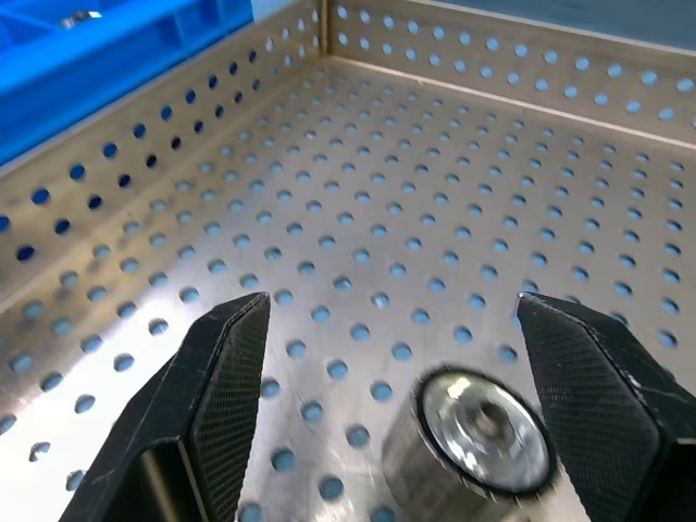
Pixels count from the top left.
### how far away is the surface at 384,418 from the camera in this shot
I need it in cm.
12.6 centimetres

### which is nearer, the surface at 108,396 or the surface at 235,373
the surface at 235,373

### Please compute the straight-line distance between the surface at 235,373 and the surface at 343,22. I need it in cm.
25.2 centimetres

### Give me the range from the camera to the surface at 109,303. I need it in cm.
15.3 centimetres

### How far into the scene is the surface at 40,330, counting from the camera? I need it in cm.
14.6 centimetres

